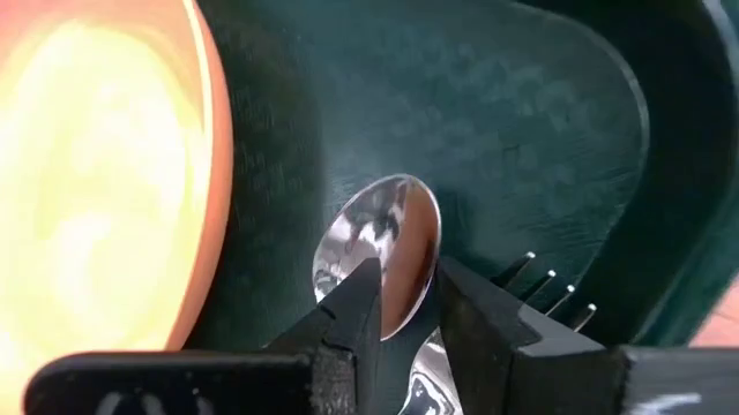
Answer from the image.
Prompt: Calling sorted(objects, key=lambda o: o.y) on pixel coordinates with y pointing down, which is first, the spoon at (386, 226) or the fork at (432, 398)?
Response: the spoon

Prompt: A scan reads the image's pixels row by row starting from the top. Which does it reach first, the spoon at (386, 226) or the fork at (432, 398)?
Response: the spoon

